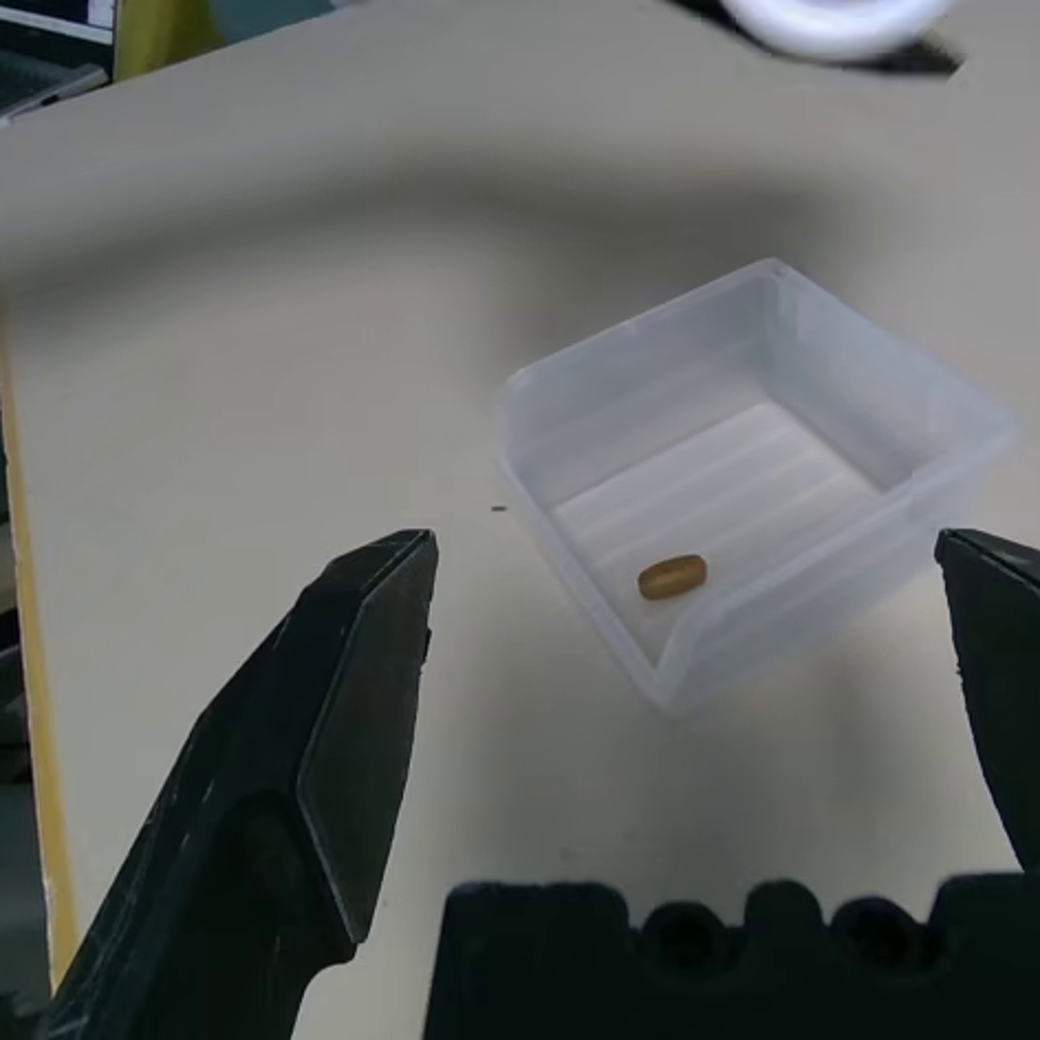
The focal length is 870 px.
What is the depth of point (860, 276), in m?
0.30
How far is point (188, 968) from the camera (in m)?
0.06
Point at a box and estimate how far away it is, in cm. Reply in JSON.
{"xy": [745, 424], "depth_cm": 26.2}
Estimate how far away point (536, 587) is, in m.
0.23
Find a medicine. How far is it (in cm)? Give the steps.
Location: (677, 576)
Edges: (640, 585), (707, 569)
Size in pixels = sqrt((707 - 640)**2 + (585 - 569)**2) = 69 px
True size ~ 1.7 cm
Distance from the camera = focal length * true size / size in pixels = 870 * 1.7 / 69 = 21.4 cm
